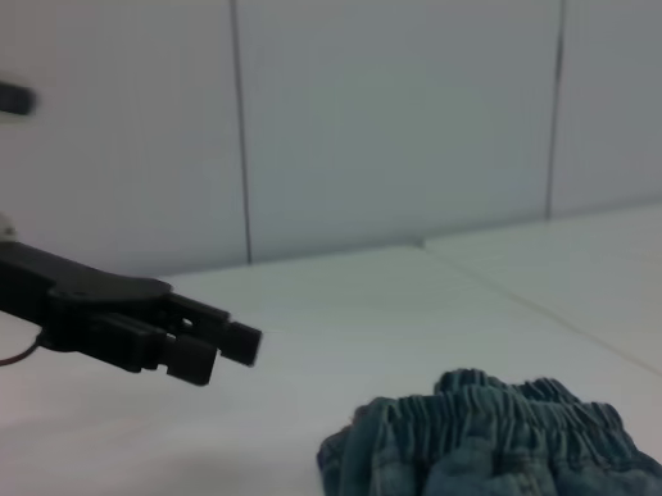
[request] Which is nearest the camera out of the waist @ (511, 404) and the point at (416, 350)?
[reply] the waist @ (511, 404)
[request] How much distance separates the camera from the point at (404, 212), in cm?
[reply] 88.0 cm
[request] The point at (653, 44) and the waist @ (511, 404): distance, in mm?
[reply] 699 mm
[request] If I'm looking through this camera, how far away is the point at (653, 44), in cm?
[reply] 92.8 cm
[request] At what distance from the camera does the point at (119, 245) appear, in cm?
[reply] 77.8 cm
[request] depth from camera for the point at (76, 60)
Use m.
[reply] 0.706 m
